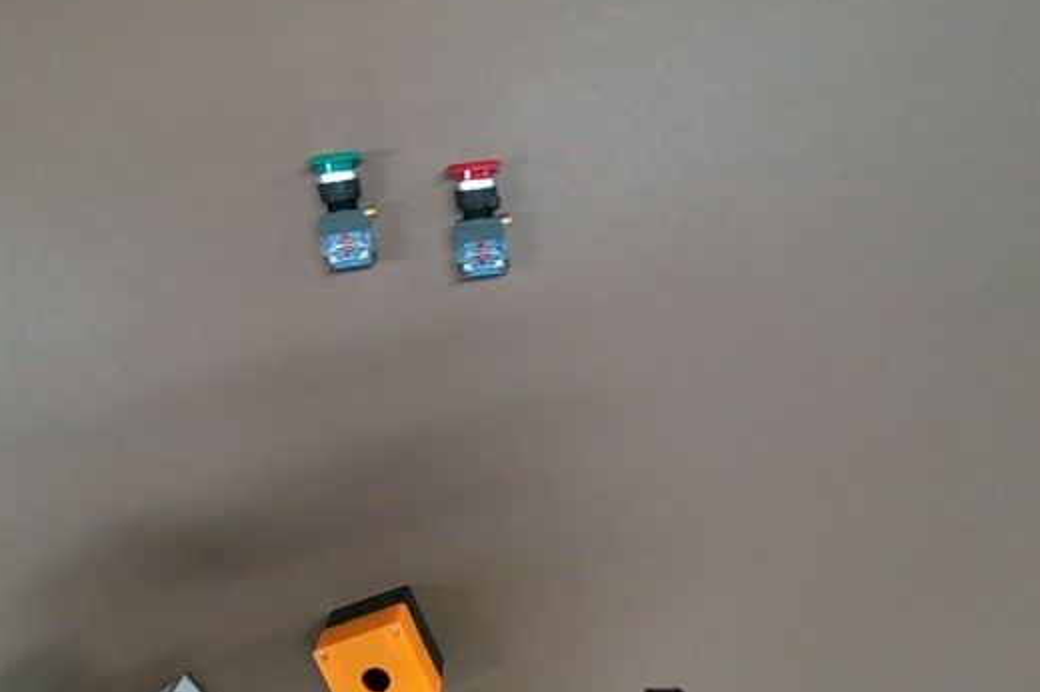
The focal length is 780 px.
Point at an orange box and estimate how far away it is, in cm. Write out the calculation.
Position in the image: (377, 655)
Edges: (329, 683), (433, 641)
Span in pixels = sqrt((433 - 329)^2 + (683 - 641)^2) = 112 px
Physical span ≈ 8.6 cm
Distance from the camera = focal length * physical span / span in pixels = 780 * 8.6 / 112 = 59.9 cm
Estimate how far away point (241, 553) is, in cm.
63.1
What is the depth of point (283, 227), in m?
0.563
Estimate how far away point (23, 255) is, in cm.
57.7
